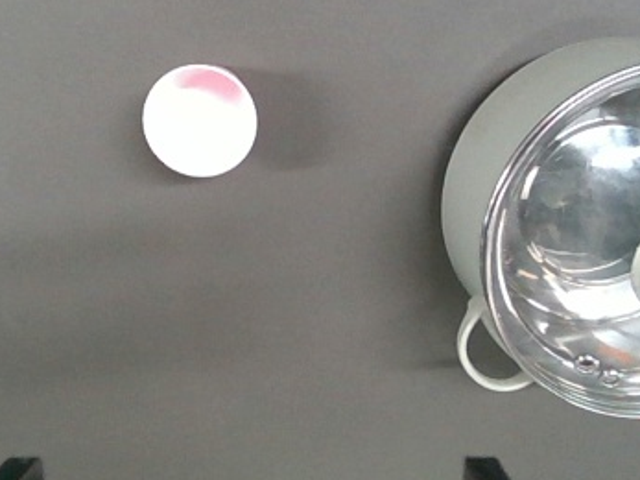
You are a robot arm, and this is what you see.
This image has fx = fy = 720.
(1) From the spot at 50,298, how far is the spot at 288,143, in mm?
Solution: 241
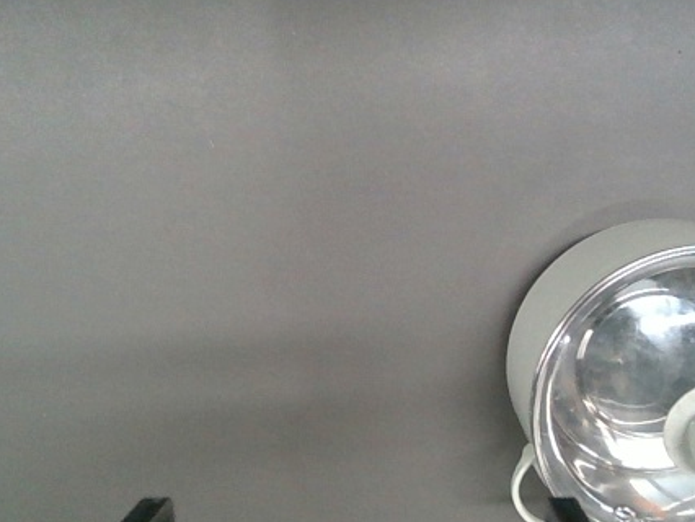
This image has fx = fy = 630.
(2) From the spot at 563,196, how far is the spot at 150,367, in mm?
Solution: 413
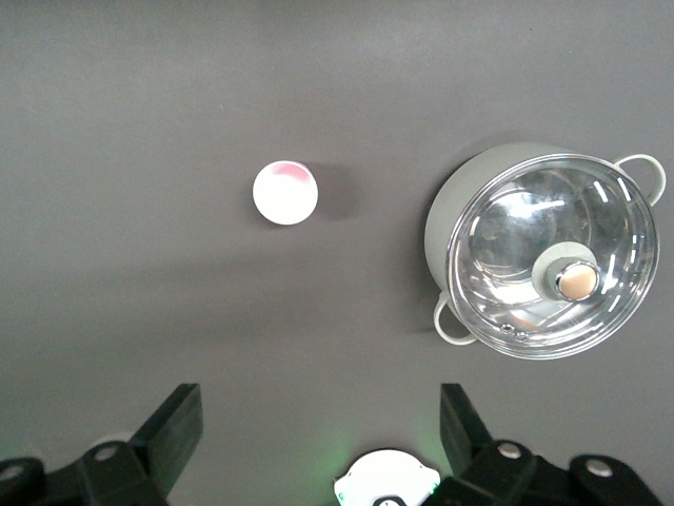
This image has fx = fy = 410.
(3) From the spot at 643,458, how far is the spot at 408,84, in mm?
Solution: 765
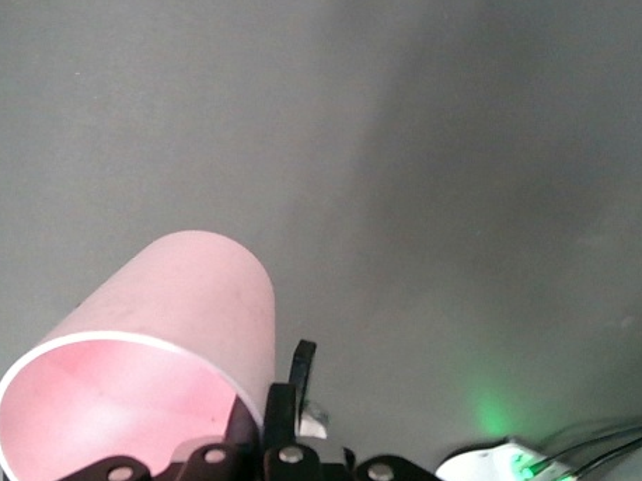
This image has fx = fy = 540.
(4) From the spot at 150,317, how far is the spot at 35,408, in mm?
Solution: 47
